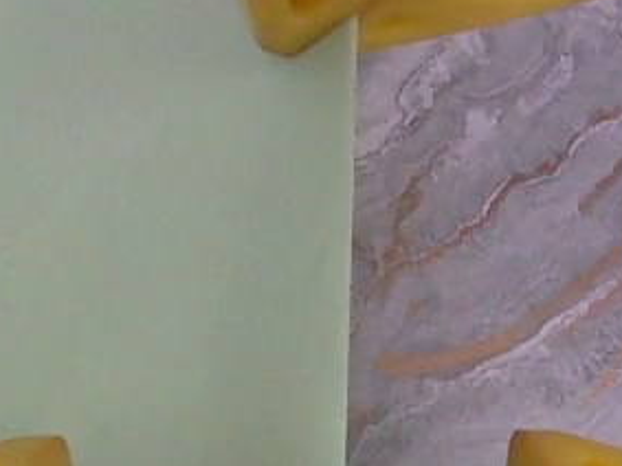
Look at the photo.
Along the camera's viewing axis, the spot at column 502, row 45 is 14.4cm out.
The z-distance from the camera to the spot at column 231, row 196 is 12.6cm.
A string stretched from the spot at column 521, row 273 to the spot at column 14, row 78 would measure 8.5cm.
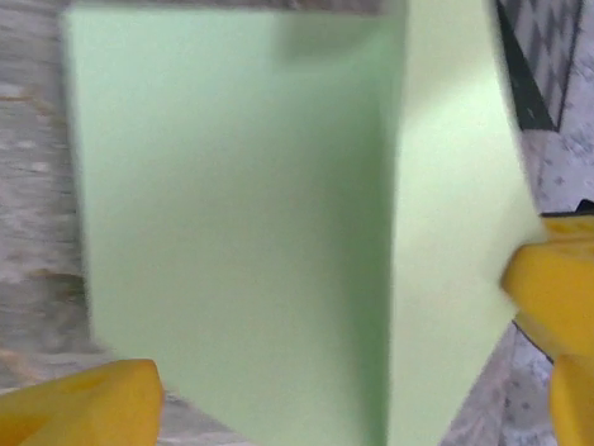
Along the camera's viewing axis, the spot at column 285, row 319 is 15.5cm out.
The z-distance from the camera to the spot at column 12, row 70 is 14.5cm.
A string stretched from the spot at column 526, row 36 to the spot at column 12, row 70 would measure 38.3cm.
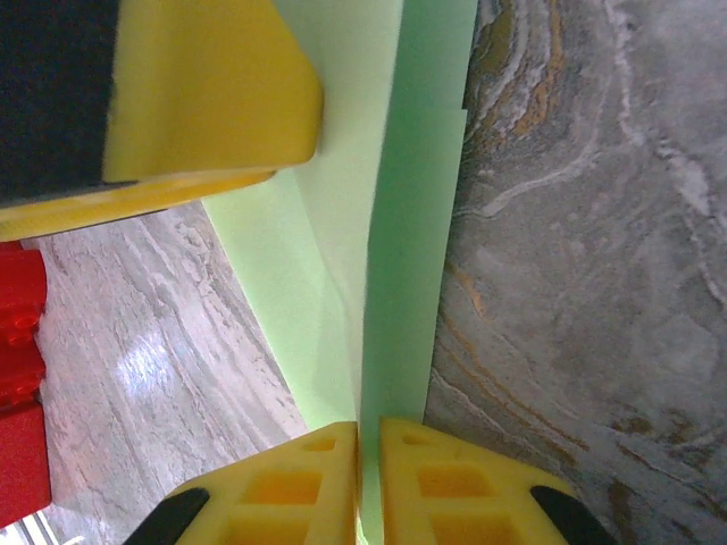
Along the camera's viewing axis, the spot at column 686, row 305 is 6.3cm out.
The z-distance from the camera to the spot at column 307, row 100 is 7.4cm.
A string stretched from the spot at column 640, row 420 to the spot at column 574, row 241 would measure 3.0cm.
